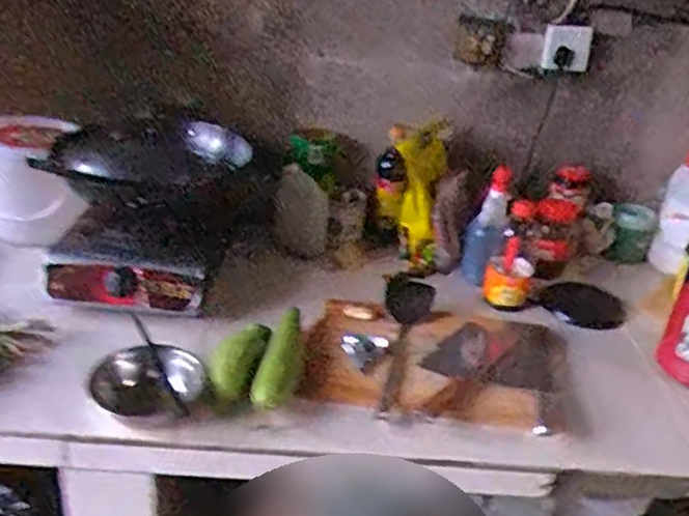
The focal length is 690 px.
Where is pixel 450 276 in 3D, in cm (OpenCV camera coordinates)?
(22.0, 3.8, 142.0)

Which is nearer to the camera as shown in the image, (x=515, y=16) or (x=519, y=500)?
(x=519, y=500)

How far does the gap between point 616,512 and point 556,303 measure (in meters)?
0.401

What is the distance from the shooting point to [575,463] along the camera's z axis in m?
0.987

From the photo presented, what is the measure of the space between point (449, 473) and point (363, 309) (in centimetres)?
34.3

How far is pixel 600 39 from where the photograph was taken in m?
1.410

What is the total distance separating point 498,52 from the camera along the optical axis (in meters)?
1.410

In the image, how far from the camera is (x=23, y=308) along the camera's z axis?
4.085 feet

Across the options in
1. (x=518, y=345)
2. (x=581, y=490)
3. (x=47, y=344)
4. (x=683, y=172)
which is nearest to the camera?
(x=581, y=490)

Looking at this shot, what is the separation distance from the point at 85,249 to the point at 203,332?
0.280 meters

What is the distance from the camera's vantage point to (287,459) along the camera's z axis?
976 mm

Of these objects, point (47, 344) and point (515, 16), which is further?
point (515, 16)

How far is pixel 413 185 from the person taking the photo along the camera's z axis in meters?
1.448

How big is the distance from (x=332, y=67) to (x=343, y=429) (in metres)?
0.785

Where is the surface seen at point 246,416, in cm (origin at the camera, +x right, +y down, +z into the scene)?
(-14.1, 22.7, 98.7)

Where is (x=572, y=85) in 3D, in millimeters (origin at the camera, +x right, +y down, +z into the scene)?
(483, -366, 1455)

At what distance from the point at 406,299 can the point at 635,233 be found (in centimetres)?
58.1

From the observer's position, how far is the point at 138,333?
1.197m

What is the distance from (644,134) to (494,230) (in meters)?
0.440

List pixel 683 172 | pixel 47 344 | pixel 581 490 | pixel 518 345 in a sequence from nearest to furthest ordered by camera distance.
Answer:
pixel 581 490, pixel 47 344, pixel 518 345, pixel 683 172

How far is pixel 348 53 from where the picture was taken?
1.439 metres

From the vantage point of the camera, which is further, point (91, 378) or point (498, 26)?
point (498, 26)

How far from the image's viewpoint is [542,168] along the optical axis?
154.8cm
